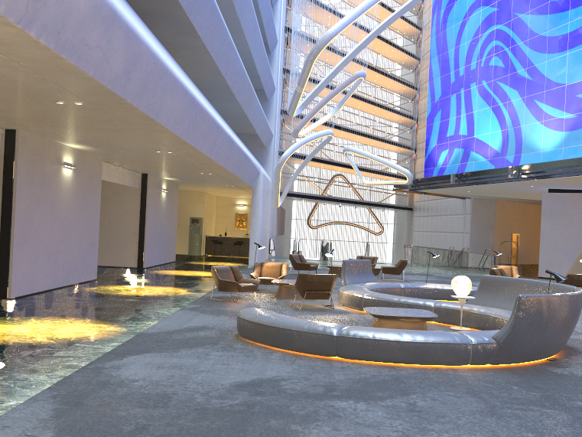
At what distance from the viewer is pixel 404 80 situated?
5596 cm

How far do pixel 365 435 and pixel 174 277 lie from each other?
16.3 m

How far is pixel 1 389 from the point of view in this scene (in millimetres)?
6701

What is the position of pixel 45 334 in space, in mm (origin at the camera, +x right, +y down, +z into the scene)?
(-3577, 1686, 9996)

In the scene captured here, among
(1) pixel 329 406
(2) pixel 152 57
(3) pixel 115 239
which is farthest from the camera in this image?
(3) pixel 115 239

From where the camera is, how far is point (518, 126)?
30415 mm

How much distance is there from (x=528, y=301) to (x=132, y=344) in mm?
5374

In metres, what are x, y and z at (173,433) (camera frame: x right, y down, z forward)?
(-0.95, 1.74, 5.49)

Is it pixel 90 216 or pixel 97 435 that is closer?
pixel 97 435

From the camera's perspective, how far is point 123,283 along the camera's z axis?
1851 centimetres

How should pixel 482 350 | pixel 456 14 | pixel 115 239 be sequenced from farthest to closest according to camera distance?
pixel 456 14
pixel 115 239
pixel 482 350

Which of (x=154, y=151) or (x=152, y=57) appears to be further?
(x=154, y=151)

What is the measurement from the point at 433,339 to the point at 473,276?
70.0 ft

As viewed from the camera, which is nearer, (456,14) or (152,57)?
(152,57)

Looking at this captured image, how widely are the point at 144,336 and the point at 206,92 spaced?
56.7ft

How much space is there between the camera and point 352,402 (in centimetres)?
670

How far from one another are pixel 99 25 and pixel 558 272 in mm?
26720

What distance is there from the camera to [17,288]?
14.2m

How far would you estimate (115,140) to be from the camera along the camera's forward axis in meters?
15.1

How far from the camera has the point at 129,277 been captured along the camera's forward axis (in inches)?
810

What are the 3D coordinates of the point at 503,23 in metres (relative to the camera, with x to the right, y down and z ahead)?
(10.11, -9.27, 32.03)

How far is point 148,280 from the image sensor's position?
19.8m

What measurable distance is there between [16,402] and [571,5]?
27.2m
